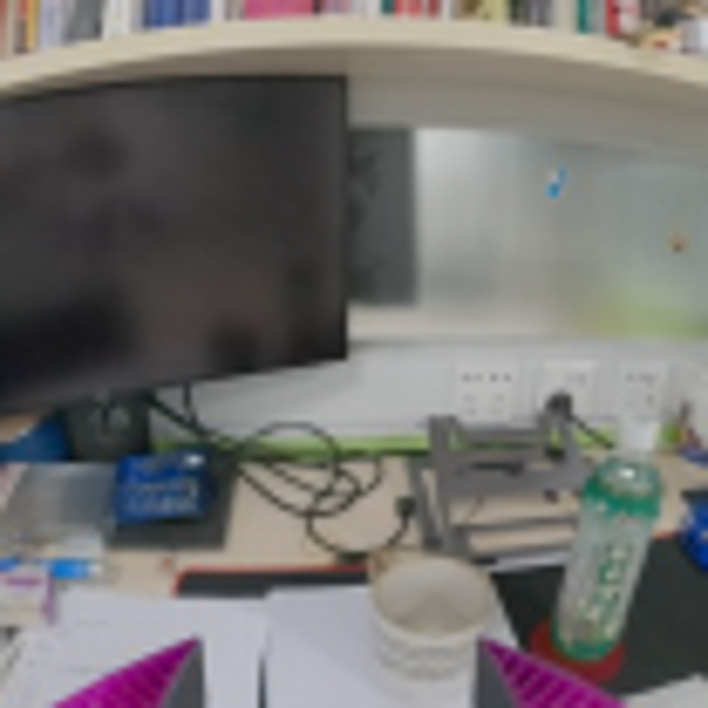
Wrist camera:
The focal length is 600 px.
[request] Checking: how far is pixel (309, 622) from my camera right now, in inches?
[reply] 18.8 inches.
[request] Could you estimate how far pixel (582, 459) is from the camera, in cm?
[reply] 65.7 centimetres.
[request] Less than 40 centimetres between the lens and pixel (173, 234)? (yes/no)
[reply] No.
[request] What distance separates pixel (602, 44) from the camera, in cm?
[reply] 40.3 centimetres.
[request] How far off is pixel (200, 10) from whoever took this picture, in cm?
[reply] 46.9 centimetres.
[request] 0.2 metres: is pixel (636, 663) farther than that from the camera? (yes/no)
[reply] Yes.
